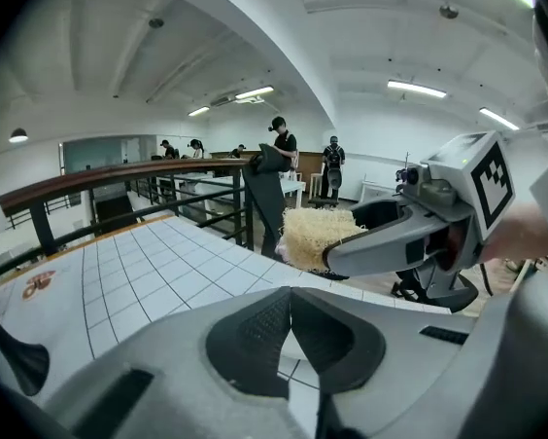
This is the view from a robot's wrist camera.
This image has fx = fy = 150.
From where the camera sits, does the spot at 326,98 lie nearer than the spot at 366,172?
yep

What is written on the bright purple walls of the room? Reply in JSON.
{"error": "The walls are white, not bright purple", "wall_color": "white"}

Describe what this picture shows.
A wide-angle view from a gripper shows another gripper with a black-and-white marker holding a rough, pale yellow block over a white grid-patterned surface, with people standing beyond a dark railing.

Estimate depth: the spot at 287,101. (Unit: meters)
It's 3.01 metres away.

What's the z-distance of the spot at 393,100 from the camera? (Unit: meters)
About 2.14 metres from the camera.

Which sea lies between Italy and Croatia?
The Adriatic Sea

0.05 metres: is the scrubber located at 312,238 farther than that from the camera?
yep

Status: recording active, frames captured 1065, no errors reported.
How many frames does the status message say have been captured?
1065 frames

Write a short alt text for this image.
A gripper holds a tan, fibrous block above a white tiled surface in a large room.

